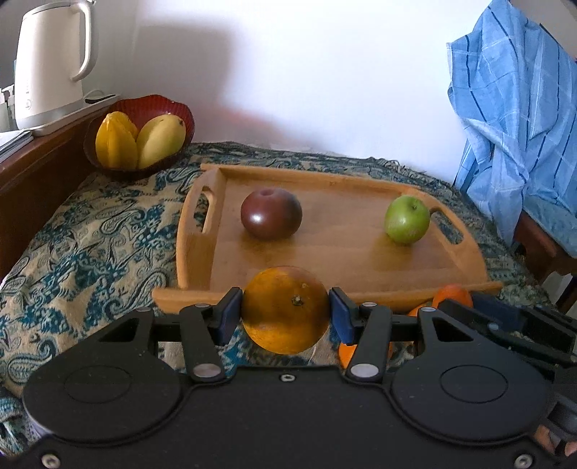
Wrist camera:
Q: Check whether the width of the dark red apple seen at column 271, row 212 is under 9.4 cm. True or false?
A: True.
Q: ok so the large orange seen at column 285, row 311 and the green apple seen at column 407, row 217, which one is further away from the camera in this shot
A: The green apple.
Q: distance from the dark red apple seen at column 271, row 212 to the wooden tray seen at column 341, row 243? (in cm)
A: 9.4 cm.
